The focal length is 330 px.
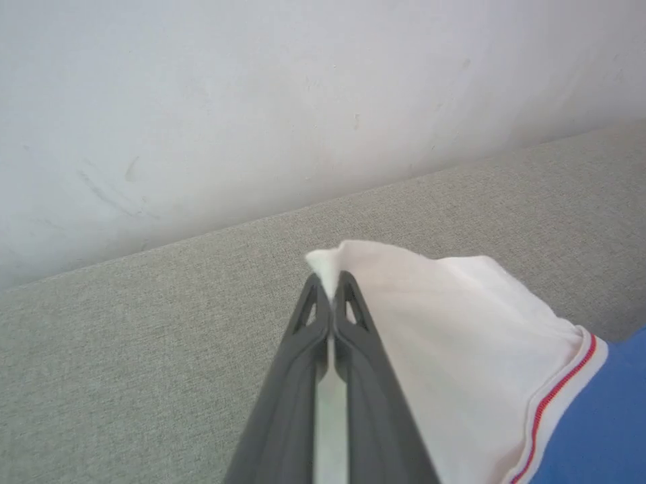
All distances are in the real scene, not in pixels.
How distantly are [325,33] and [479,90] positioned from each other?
0.653ft

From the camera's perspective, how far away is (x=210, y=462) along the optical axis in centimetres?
17.4

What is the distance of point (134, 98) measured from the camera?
0.877 ft

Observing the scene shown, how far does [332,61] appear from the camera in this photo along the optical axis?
287 millimetres

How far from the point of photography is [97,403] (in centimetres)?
19.6

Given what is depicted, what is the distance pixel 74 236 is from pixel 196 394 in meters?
0.275

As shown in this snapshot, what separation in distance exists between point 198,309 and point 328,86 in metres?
0.222

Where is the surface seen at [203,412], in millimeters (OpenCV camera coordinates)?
(-66, 94, 190)

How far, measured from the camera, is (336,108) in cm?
32.7

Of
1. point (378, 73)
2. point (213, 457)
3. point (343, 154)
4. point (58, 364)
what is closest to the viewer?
point (213, 457)

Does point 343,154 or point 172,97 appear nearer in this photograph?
point 172,97

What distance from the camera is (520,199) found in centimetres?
29.6

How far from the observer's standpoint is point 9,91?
0.777ft

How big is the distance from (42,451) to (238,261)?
15.2cm

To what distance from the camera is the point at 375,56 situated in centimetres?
29.3

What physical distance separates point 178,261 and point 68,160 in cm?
14.5

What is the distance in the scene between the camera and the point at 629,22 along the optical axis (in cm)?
34.3

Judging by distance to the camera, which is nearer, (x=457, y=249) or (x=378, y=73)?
(x=457, y=249)

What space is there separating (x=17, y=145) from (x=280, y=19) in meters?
0.234

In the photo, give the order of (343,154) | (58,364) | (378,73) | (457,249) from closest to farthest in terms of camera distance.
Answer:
(58,364) → (457,249) → (378,73) → (343,154)

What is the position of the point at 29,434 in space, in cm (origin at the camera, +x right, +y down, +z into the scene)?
(-16.1, 10.6, 18.6)

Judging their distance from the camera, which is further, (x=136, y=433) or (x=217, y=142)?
(x=217, y=142)

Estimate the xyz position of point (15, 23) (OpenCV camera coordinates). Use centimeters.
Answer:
(-19.5, -13.9, 20.6)
